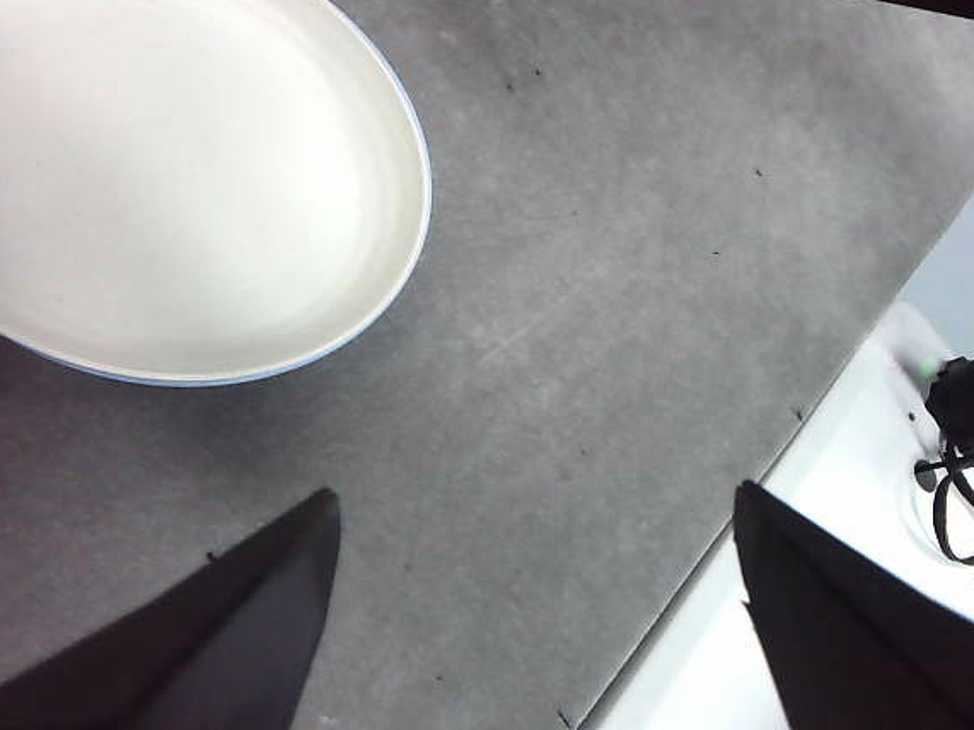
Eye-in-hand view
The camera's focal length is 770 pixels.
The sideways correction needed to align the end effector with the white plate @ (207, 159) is 5 inches left.
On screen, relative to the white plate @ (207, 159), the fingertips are lower.
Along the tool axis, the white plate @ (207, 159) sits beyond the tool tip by 8 inches.
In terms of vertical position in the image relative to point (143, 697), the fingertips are further up.
